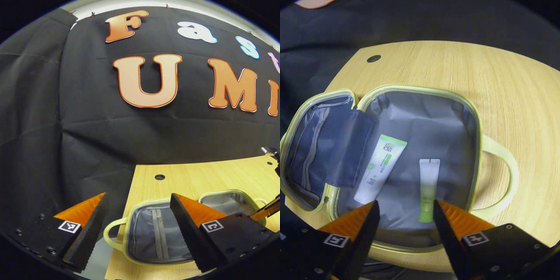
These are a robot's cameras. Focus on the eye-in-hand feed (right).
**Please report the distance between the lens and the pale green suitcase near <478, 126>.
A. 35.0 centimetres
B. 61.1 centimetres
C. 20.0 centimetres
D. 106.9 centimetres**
C. 20.0 centimetres

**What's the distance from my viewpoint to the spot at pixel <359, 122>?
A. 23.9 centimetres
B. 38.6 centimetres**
A. 23.9 centimetres

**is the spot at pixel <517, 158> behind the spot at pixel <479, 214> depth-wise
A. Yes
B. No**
A. Yes

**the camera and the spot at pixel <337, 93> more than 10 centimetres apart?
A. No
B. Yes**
B. Yes

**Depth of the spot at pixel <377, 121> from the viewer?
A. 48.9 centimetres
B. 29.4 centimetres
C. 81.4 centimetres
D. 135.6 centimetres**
B. 29.4 centimetres

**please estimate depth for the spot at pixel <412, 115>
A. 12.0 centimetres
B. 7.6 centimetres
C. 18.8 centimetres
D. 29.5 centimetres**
D. 29.5 centimetres

